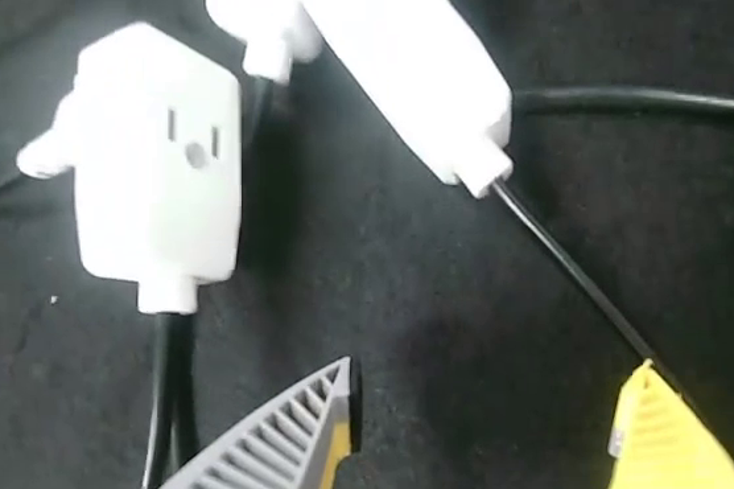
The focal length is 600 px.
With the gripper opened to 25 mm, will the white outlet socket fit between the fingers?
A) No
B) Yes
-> A
